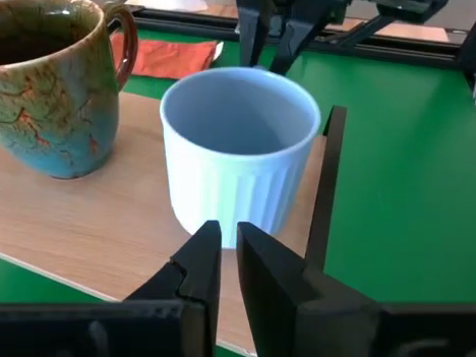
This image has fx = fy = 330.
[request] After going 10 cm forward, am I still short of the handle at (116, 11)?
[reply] yes
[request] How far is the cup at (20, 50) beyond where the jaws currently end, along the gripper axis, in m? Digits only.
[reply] 0.168
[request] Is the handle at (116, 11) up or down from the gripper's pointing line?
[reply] up
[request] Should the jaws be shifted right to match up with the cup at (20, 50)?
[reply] no
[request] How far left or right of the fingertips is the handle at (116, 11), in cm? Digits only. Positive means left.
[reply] +7.6
